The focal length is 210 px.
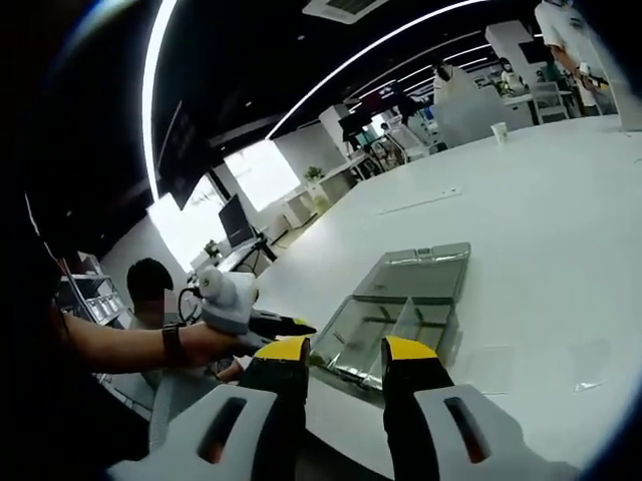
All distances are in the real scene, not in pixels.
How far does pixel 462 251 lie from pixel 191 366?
1.395 ft

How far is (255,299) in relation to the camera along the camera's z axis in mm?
251

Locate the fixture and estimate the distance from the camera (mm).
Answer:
(363, 327), 303 mm

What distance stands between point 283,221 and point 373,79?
4589 millimetres

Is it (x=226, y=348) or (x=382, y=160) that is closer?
(x=226, y=348)

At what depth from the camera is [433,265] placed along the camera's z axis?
0.304m

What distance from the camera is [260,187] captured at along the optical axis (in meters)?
4.916

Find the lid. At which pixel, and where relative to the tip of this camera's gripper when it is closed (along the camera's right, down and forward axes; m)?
(421, 273), offset (0.116, -0.012, 0.177)

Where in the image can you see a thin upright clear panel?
(408, 320)

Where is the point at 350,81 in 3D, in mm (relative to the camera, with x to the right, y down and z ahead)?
(302, -4158, 4202)

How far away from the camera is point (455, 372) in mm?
164

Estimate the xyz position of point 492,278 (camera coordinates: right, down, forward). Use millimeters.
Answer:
(208, 45, 230)

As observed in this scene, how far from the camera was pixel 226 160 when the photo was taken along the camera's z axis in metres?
4.408

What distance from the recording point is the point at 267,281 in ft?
2.432

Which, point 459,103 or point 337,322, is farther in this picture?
point 459,103

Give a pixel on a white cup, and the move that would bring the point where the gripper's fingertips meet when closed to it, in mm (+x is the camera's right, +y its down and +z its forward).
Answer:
[500, 130], offset (613, -498, 422)

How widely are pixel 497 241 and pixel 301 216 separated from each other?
15.800 feet

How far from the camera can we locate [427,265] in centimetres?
31.3

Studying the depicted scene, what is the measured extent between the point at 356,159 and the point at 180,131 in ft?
12.369

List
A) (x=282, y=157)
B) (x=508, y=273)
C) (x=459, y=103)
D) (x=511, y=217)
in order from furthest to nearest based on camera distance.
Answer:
(x=282, y=157), (x=459, y=103), (x=511, y=217), (x=508, y=273)

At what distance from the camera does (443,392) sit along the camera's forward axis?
5.7cm
